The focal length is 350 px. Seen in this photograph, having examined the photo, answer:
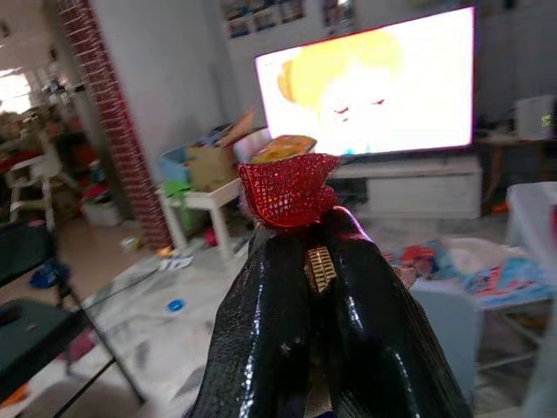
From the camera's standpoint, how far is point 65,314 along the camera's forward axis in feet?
3.439

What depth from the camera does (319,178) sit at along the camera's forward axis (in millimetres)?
86

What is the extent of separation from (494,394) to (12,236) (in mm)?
1337

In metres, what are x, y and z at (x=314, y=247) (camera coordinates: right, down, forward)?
(0.007, 0.010, 0.074)

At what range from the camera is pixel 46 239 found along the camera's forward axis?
0.989 meters

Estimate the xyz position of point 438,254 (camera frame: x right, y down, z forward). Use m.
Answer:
(0.588, 0.197, 1.311)

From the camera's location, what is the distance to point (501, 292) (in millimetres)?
913

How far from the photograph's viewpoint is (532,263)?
94.1 centimetres

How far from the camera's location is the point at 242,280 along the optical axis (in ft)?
0.221

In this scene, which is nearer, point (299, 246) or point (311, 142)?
point (299, 246)

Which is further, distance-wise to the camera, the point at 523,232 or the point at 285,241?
the point at 523,232

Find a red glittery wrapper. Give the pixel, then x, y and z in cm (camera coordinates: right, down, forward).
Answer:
[287,187], at (0.2, -0.3, 8.2)

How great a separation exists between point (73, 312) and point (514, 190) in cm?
138.5

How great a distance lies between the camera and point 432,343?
0.062 m

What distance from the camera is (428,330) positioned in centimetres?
6.2

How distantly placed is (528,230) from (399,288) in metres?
1.029

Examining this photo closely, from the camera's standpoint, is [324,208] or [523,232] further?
[523,232]

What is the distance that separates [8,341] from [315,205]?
1.248m
